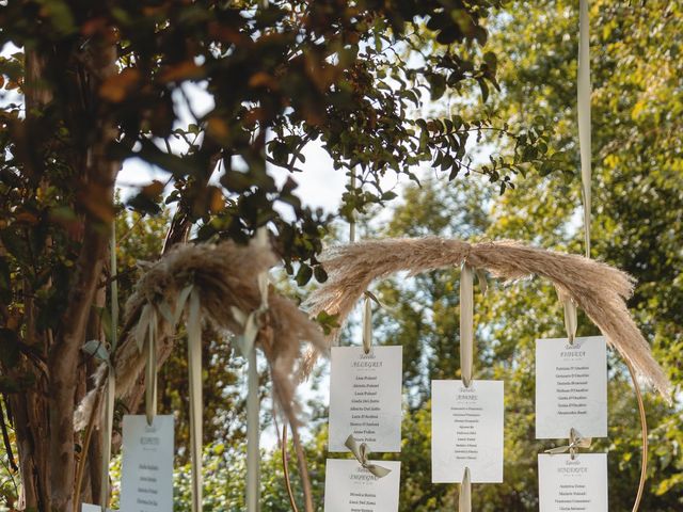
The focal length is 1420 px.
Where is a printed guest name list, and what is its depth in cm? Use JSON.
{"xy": [466, 431], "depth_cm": 288.5}
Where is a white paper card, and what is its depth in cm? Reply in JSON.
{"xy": [366, 397], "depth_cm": 281.4}
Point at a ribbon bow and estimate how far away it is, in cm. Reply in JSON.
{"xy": [364, 457], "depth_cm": 278.1}
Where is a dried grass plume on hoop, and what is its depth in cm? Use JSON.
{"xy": [506, 266], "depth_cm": 286.4}
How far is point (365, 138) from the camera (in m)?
2.733
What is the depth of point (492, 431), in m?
2.874
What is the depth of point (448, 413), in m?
2.895
